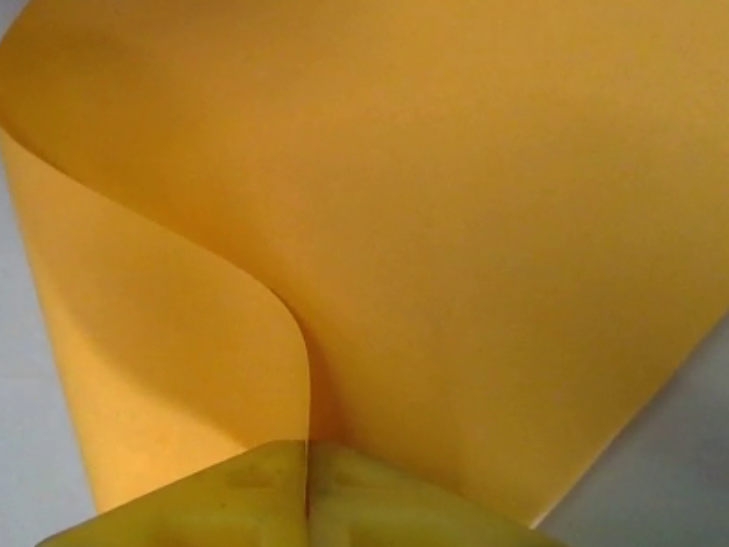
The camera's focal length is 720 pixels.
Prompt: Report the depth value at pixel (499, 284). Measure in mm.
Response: Its depth is about 83 mm.

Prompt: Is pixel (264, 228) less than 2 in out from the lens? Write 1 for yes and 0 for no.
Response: 0

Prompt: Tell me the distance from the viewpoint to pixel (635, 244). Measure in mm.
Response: Estimated at 75 mm.

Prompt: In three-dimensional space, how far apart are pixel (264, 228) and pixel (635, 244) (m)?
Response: Best guess: 0.045 m.

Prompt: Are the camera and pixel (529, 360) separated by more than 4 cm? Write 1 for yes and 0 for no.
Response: 1

